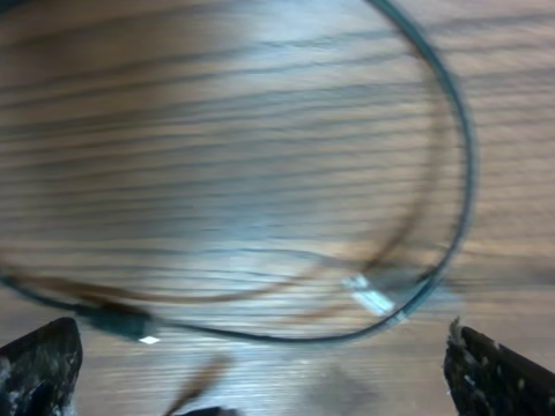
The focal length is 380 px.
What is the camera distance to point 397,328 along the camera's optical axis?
8.63 inches

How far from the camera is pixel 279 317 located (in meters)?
0.201

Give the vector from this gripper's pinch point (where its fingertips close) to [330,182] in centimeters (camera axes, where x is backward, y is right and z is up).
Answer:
(-7.3, 2.7, 4.5)

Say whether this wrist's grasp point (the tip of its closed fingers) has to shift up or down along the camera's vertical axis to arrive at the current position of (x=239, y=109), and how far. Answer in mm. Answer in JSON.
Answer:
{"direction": "up", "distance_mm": 73}

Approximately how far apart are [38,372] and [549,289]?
0.845 feet

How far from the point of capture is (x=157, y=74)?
13.6cm

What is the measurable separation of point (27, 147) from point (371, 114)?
137 mm

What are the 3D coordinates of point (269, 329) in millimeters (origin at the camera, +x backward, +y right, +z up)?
(-204, -4, -66)

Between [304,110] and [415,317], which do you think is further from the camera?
[415,317]

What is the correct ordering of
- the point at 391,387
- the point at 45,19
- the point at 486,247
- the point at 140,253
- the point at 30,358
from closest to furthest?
the point at 30,358 < the point at 45,19 < the point at 140,253 < the point at 486,247 < the point at 391,387

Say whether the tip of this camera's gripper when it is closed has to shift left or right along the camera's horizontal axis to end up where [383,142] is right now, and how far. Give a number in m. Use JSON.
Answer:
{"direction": "right", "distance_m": 0.049}

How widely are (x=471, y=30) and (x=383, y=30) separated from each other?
3.6 centimetres

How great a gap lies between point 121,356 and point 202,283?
6.4 cm

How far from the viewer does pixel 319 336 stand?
0.697 feet

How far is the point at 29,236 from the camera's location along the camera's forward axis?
0.157 meters

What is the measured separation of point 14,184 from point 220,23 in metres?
0.103

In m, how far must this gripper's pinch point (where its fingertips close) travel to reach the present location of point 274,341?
0.121

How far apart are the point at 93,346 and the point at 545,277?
0.832 feet

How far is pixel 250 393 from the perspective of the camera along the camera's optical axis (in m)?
0.227

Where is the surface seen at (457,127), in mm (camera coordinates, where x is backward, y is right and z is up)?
(-165, 78, 35)

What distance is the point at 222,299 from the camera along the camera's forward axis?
189 millimetres

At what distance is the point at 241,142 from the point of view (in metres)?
0.153

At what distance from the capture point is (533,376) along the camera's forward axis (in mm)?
68

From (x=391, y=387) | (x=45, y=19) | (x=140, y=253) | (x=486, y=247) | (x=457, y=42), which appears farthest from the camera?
(x=391, y=387)

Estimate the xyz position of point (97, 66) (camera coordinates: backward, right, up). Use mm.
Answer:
(-132, -64, 51)

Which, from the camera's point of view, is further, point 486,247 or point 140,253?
point 486,247

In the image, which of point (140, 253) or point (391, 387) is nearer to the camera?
point (140, 253)
